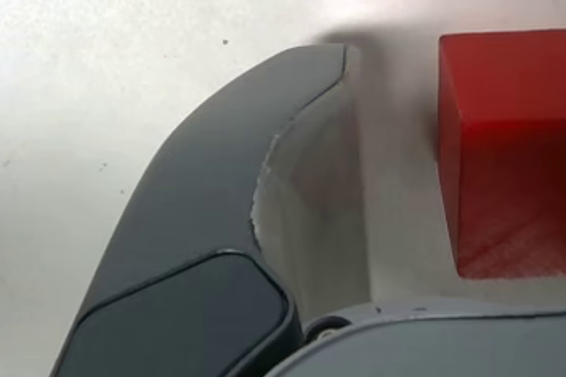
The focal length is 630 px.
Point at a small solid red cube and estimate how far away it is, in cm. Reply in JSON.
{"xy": [557, 132], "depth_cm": 11.4}
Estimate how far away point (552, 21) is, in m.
0.145
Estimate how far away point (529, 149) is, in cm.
11.6
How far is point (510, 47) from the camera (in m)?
0.139
